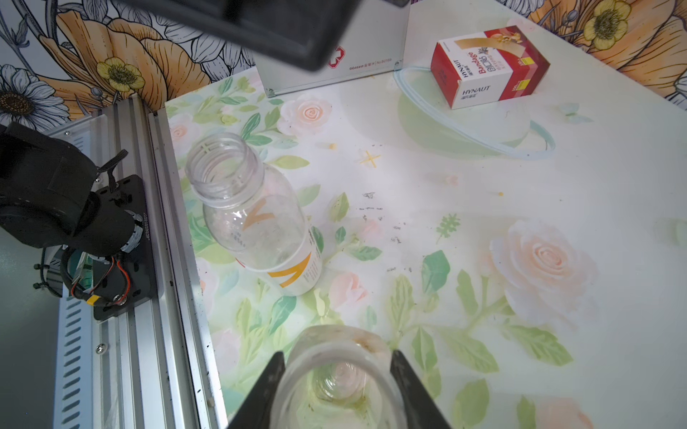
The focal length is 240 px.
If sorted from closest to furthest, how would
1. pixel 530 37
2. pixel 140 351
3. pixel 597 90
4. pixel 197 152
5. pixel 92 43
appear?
1. pixel 197 152
2. pixel 140 351
3. pixel 597 90
4. pixel 92 43
5. pixel 530 37

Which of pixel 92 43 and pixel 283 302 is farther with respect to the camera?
pixel 92 43

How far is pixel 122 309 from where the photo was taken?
0.948 ft

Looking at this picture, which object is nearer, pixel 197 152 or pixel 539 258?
pixel 197 152

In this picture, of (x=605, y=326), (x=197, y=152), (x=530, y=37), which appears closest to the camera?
(x=197, y=152)

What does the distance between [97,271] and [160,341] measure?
121 millimetres

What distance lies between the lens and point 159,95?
1.650ft

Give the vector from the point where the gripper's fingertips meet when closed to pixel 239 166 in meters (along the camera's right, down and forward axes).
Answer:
(-0.055, -0.081, 0.039)

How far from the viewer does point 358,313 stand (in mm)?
267

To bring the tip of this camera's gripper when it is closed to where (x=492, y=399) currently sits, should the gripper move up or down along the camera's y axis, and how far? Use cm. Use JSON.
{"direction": "down", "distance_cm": 10.2}

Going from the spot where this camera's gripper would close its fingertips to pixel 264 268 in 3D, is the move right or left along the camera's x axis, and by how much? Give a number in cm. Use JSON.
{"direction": "left", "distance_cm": 5.7}

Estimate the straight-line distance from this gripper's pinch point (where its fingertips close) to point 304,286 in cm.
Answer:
16.0

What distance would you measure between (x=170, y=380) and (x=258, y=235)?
21.9 cm

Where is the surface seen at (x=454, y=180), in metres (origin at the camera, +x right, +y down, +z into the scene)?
(0.161, -0.056, 0.330)

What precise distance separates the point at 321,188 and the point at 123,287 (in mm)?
273

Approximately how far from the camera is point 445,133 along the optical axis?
0.37 m

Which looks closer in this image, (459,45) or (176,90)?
(459,45)

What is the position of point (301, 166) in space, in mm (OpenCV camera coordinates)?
(-54, -81, 363)

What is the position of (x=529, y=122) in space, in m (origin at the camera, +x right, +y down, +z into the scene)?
(0.290, -0.143, 0.362)

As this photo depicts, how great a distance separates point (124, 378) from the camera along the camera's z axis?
0.863 feet

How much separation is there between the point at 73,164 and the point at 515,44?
1.949ft

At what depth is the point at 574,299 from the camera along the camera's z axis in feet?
0.84

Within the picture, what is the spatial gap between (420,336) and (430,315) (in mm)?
23

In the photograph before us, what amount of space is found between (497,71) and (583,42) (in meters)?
0.23

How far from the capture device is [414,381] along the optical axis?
76 mm

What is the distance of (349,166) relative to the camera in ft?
1.17

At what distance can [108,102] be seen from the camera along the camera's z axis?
476 millimetres
